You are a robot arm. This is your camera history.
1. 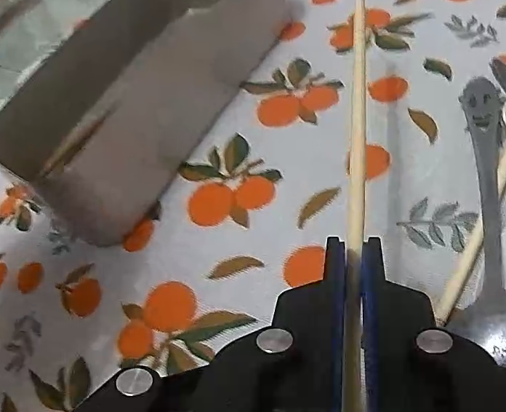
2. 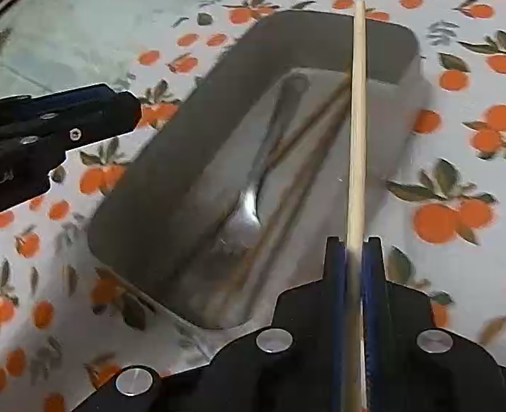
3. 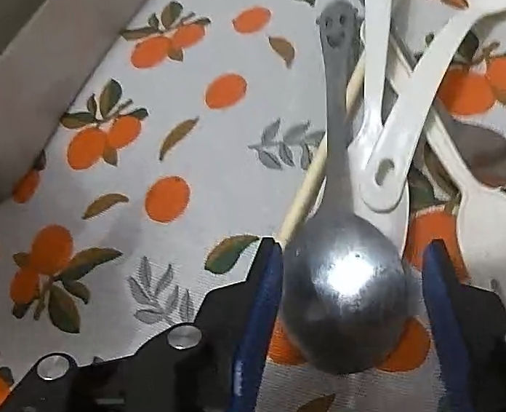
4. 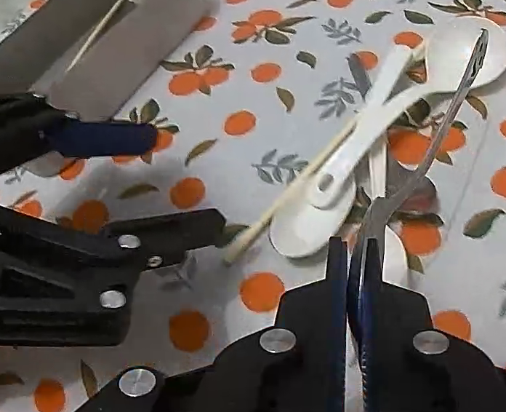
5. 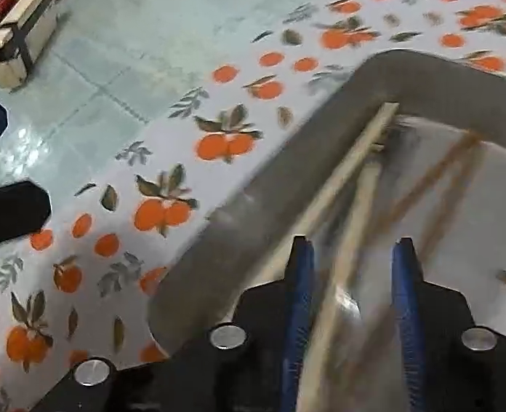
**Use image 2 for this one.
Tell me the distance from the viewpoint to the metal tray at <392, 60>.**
Approx. 10.6 in

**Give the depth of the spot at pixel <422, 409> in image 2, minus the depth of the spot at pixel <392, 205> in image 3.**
-2.8 in

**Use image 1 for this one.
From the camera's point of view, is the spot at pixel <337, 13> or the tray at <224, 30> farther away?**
The spot at pixel <337, 13>

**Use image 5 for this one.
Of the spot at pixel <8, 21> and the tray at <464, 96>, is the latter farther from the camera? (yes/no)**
No

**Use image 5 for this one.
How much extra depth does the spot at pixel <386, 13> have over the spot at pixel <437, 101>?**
Approx. 4.3 in

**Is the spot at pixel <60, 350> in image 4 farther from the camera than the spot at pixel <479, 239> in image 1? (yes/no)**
Yes

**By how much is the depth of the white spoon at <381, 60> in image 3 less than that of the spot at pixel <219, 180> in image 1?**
2.7 in

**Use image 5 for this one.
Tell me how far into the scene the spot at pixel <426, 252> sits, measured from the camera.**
Approx. 8.7 in

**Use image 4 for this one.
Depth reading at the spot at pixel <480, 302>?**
Approx. 7.2 in

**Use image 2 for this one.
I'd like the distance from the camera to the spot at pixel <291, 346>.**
Approx. 3.2 in

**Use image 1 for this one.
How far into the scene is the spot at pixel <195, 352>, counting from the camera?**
Approx. 7.0 in

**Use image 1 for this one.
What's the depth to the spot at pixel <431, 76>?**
Approx. 8.4 in

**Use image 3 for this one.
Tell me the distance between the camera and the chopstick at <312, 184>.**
Approx. 6.3 in

